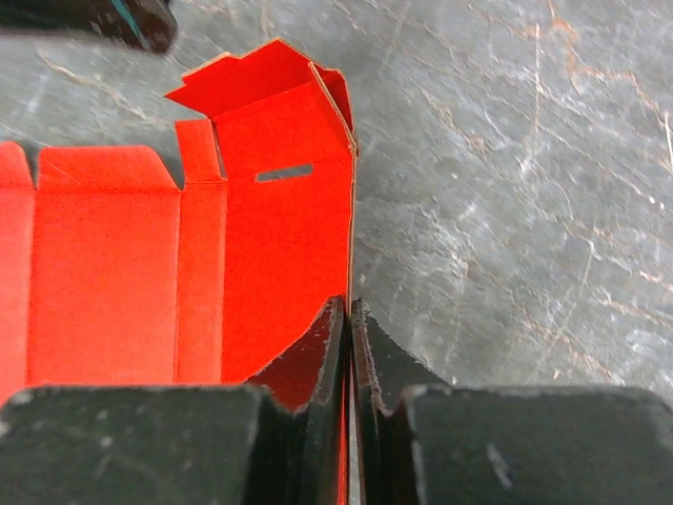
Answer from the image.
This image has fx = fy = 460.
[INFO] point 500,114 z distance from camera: 24 centimeters
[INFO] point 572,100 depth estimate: 25 centimeters
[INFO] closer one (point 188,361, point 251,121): Point 251,121
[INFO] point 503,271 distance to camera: 24 centimeters
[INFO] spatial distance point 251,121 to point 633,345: 23 centimeters
